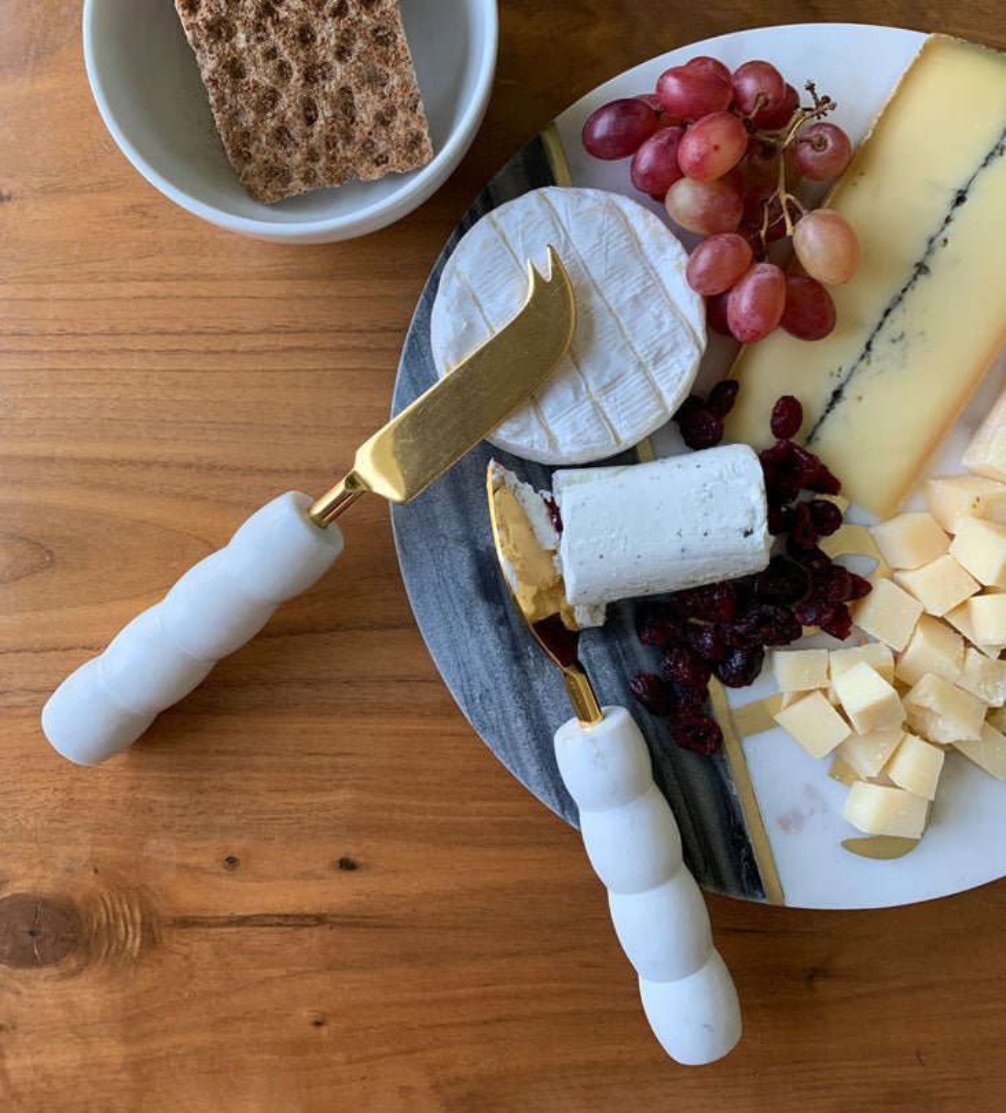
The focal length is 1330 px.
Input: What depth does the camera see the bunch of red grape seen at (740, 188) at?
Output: 44.1 cm
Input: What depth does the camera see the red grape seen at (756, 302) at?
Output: 42.1 cm
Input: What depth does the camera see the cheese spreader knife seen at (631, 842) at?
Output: 41.4 cm
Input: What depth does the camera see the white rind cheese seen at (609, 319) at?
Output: 43.6 cm
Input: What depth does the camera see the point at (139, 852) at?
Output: 47.3 cm
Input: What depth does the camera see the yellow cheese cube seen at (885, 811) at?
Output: 43.6 cm
